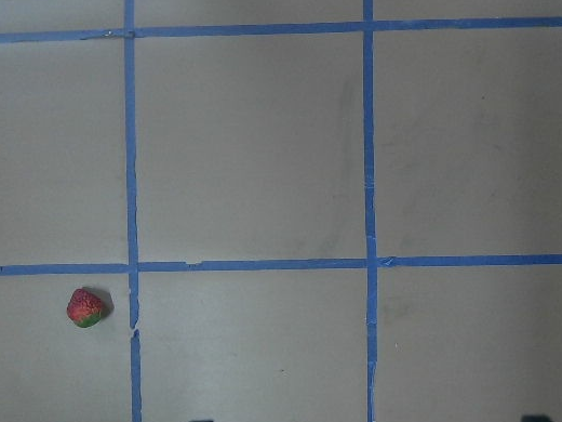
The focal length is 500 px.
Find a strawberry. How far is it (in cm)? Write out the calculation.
Position in the image: (85, 307)
Edges: (69, 302), (100, 317)
Span in pixels = √((100 − 69)² + (317 − 302)²) = 34 px
Real span ≈ 3.2 cm
Depth = focal length × real span / span in pixels = 500 × 3.2 / 34 = 47.1 cm
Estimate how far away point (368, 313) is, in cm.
51.1
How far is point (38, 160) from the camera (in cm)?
51.1
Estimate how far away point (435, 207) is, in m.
0.506
